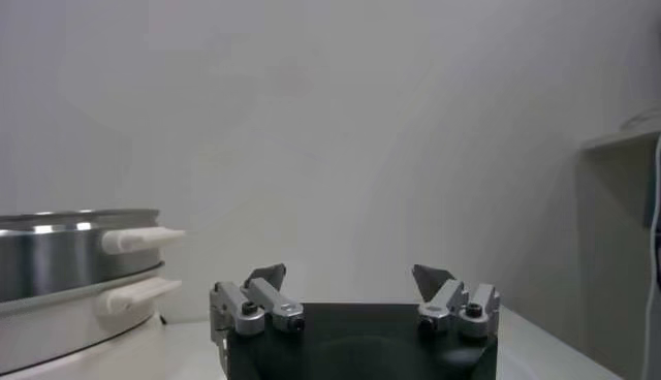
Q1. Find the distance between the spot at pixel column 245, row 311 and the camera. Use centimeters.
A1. 14.3 centimeters.

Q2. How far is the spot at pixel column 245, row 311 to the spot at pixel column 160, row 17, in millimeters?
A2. 787 millimeters.

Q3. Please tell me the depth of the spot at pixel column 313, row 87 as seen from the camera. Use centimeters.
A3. 70.3 centimeters.

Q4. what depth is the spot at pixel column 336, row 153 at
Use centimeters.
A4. 69.6 centimeters.

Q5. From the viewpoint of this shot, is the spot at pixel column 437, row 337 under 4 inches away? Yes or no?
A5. No.

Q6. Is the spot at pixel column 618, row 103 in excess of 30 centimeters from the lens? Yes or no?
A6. Yes.

